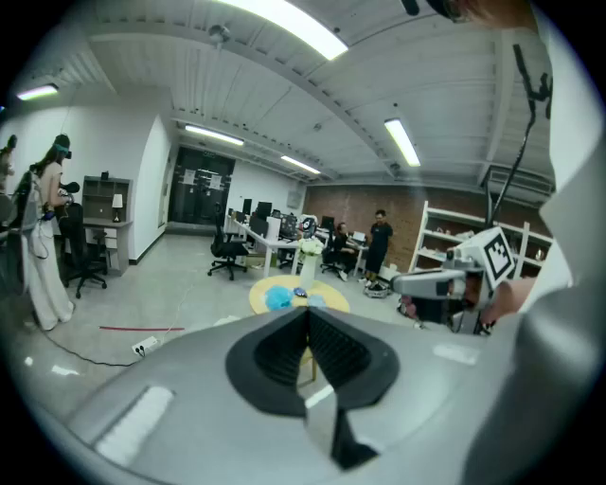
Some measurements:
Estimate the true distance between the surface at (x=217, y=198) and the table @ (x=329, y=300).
488 centimetres.
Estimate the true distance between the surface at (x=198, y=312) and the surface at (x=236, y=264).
119 centimetres.
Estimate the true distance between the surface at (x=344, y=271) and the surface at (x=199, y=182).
506 centimetres.
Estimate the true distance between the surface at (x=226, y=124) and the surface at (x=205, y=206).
273 centimetres.
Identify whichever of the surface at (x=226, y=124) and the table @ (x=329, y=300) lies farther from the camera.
The surface at (x=226, y=124).
